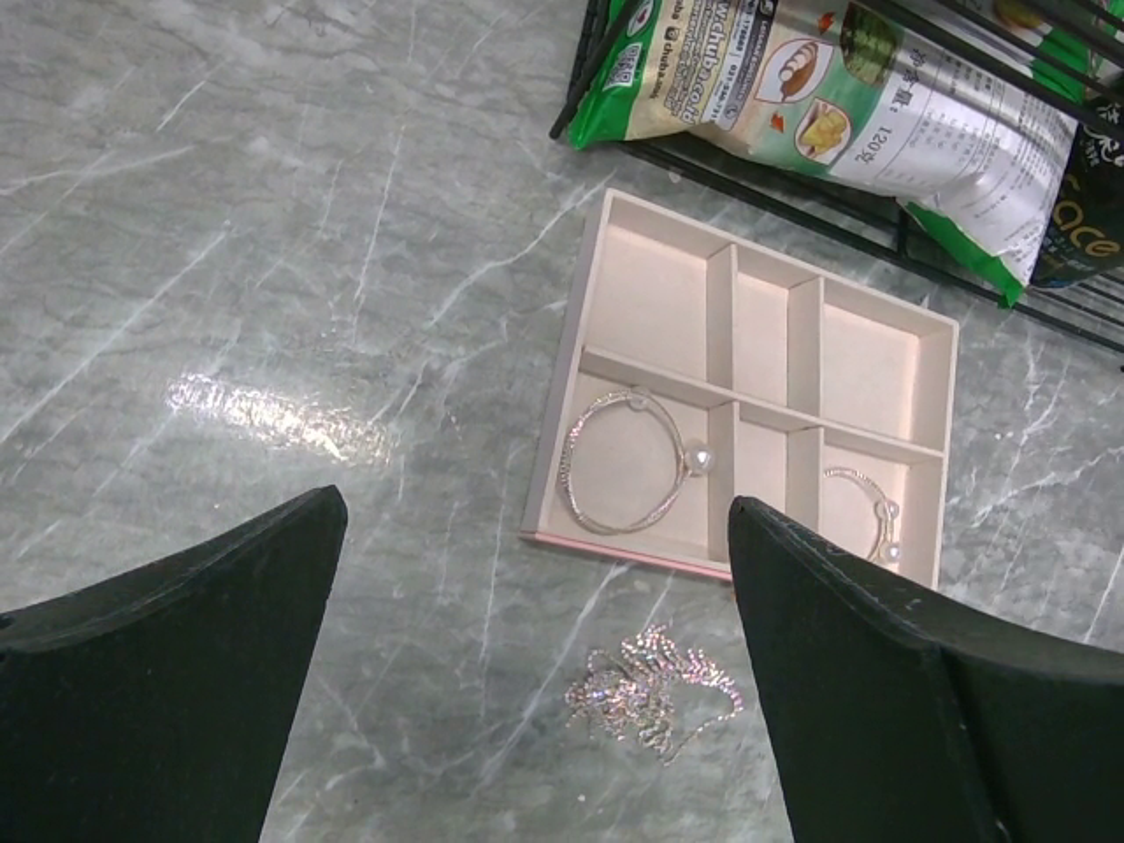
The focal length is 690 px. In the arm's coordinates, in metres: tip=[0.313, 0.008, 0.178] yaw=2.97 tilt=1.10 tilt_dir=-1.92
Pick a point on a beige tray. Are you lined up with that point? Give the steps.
Beige tray: pixel (798, 369)
Spot straight below the gripper: (421, 529)
Error right in the picture ~ 0.194 m
Error up in the picture ~ 0.091 m
Picture right, in the arm's axes = (cos(yaw), sin(yaw)) = (cos(2.97), sin(2.97)) = (-0.985, 0.171)
Picture up, in the arm's axes = (-sin(yaw), cos(yaw)) = (-0.171, -0.985)
Move = error right * picture right + error up * picture up = 0.194 * (-0.985, 0.171) + 0.091 * (-0.171, -0.985) = (-0.207, -0.056) m
Goal = tip + move = (0.313, 0.008) + (-0.207, -0.056) = (0.106, -0.048) m
Distance to move = sqrt((-0.207)**2 + (-0.056)**2) = 0.214 m
Lined up (within 0.02 m)? 0.214 >= 0.02, so no
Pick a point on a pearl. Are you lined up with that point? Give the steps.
Pearl: pixel (696, 455)
Spot straight below the gripper: (421, 529)
Error right in the picture ~ 0.136 m
Error up in the picture ~ 0.041 m
Picture right, in the arm's axes = (cos(yaw), sin(yaw)) = (cos(2.97), sin(2.97)) = (-0.985, 0.171)
Picture up, in the arm's axes = (-sin(yaw), cos(yaw)) = (-0.171, -0.985)
Move = error right * picture right + error up * picture up = 0.136 * (-0.985, 0.171) + 0.041 * (-0.171, -0.985) = (-0.141, -0.017) m
Goal = tip + move = (0.313, 0.008) + (-0.141, -0.017) = (0.172, -0.009) m
Distance to move = sqrt((-0.141)**2 + (-0.017)**2) = 0.142 m
Lined up (within 0.02 m)? 0.142 >= 0.02, so no
